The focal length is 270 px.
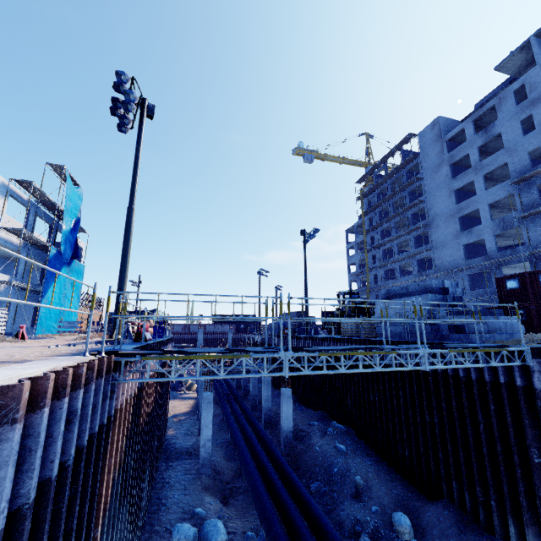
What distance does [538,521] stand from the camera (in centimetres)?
814

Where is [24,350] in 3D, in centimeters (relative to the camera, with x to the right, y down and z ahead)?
(-640, 208, 705)

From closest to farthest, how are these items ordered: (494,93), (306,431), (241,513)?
1. (241,513)
2. (306,431)
3. (494,93)

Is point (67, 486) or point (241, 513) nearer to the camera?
point (67, 486)

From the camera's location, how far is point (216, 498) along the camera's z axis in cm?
1436

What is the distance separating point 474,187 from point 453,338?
36.8 m

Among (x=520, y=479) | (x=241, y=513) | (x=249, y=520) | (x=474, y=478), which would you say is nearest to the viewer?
(x=520, y=479)

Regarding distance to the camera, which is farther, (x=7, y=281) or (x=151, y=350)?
(x=7, y=281)

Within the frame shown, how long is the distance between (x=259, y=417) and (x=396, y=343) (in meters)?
16.4

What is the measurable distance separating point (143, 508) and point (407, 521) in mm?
10328

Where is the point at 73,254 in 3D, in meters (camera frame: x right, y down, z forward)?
(-20.45, -1.71, 28.03)

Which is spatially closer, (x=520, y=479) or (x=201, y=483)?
(x=520, y=479)

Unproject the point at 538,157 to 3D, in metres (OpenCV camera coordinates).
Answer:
(31.35, -13.18, 31.59)

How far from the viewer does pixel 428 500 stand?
1171cm

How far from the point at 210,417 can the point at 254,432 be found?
4.35 m

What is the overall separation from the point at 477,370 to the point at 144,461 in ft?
43.1

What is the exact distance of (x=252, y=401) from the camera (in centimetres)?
2620

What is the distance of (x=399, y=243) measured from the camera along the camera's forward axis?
158 ft

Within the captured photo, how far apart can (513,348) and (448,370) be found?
3.29 metres

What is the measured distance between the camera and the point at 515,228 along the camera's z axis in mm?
30500

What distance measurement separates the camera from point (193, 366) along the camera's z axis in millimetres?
61875

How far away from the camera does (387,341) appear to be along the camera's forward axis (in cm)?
1492

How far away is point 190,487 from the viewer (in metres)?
14.1
